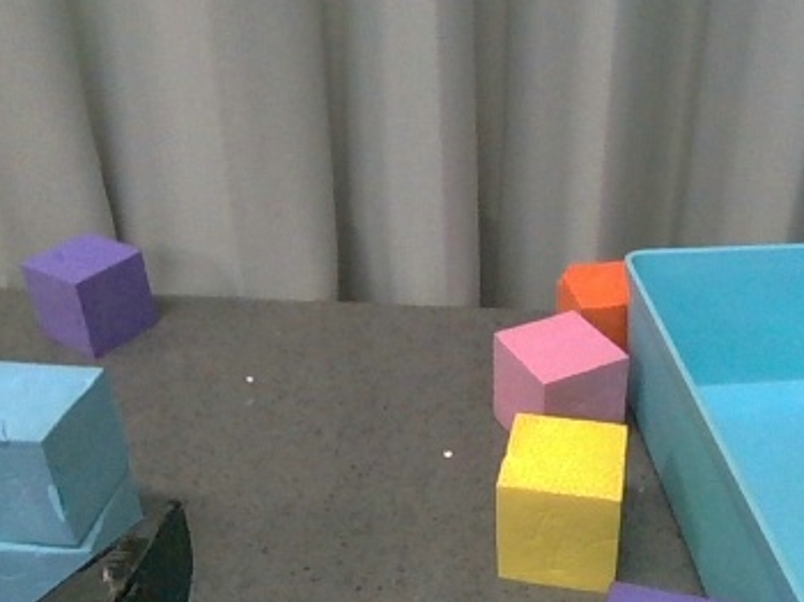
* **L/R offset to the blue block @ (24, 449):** 0.192 meters to the left
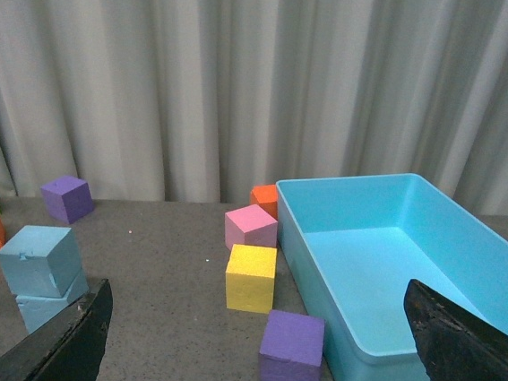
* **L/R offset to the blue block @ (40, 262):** 0.198 meters to the left
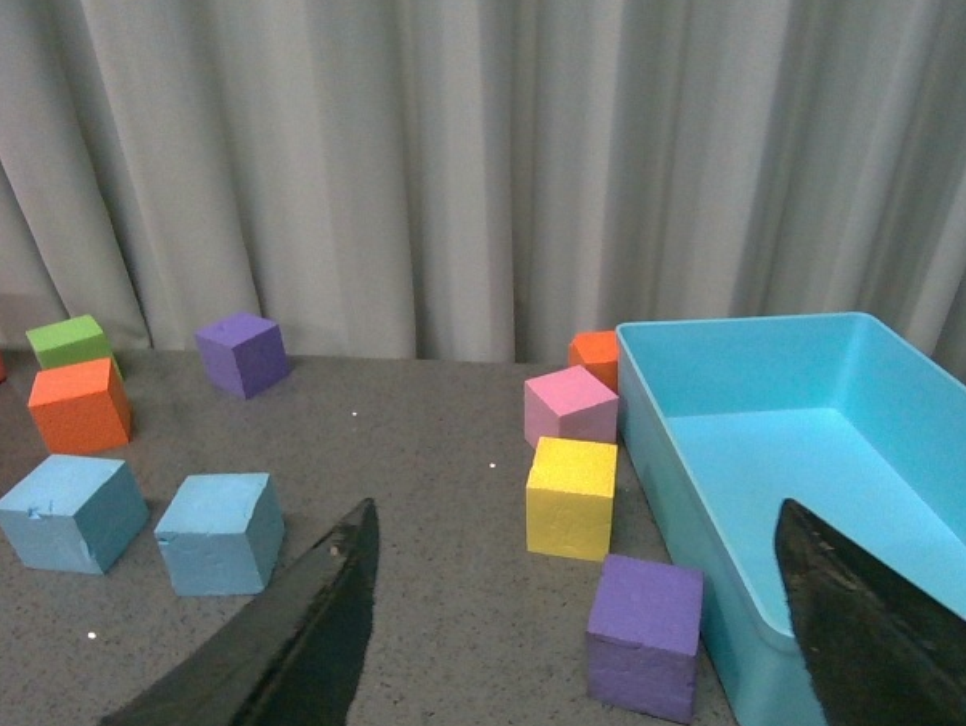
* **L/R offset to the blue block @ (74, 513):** 0.298 meters to the left
